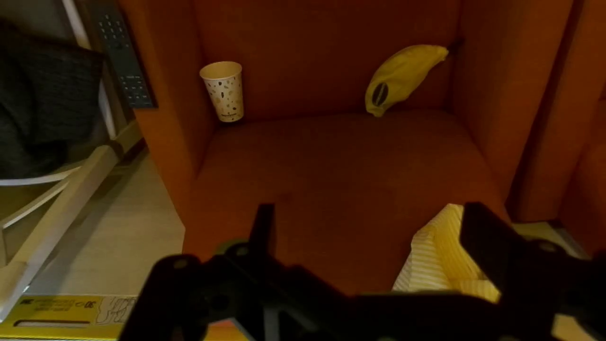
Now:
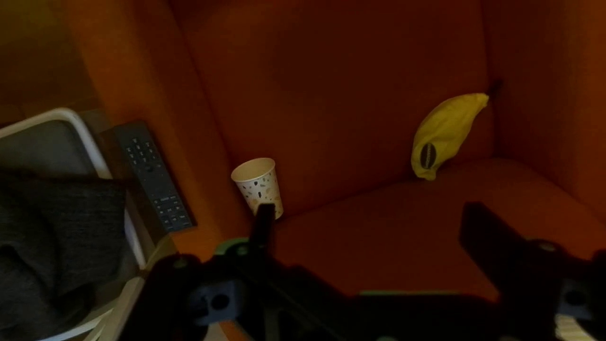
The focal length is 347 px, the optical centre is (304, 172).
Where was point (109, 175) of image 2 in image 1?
[88, 45]
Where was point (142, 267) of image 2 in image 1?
[112, 138]
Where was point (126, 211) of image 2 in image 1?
[101, 83]
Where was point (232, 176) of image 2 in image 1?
[200, 72]
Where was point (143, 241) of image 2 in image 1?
[115, 115]
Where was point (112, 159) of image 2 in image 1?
[92, 31]
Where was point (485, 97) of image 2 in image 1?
[445, 52]
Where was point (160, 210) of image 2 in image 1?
[125, 86]
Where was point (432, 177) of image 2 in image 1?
[380, 114]
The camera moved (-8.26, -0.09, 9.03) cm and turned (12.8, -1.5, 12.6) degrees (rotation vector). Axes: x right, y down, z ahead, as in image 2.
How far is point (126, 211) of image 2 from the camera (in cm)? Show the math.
In image 1: (101, 83)
Lens distortion: small
Corrected for the turn = (101, 83) rotated by (-12.8, 1.5, -12.6) degrees = (111, 206)
Shift in x = 111 − 126 = -15 px
Pixels from centre = 111 − 304 = -193 px
Depth = (focal length × move right − pixels from centre × move ahead) / shift = (347 × (-8.26) − (-193) × 9.03) / (-15) = (-2866.22 − (-1742.79)) / (-15) = -1123.43 / (-15) = 74.9 cm
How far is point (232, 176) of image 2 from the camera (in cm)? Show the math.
In image 1: (200, 72)
Lens distortion: small
Corrected for the turn = (200, 72) rotated by (-12.8, 1.5, -12.6) degrees = (203, 175)
Shift in x = 203 − 232 = -29 px
Pixels from centre = 203 − 304 = -101 px
Depth = (focal length × move right − pixels from centre × move ahead) / shift = (347 × (-8.26) − (-101) × 9.03) / (-29) = (-2866.22 − (-912.03)) / (-29) = -1954.19 / (-29) = 67.4 cm
